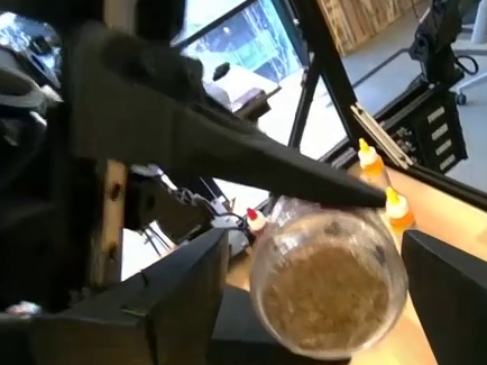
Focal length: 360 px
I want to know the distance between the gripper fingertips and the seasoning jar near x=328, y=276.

24 millimeters.

